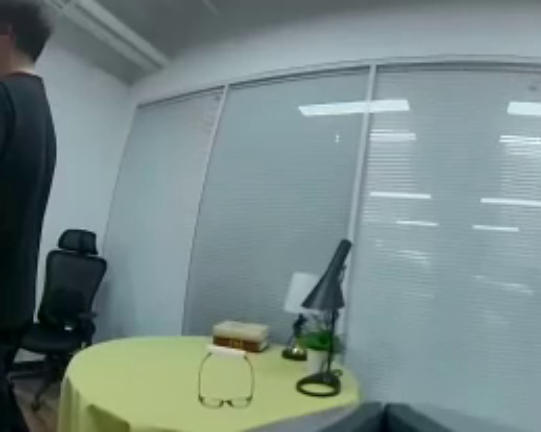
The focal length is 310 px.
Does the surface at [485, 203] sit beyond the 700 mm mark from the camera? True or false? True
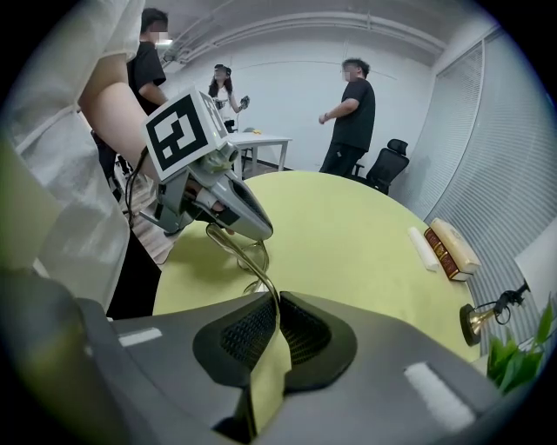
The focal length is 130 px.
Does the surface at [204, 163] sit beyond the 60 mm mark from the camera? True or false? True
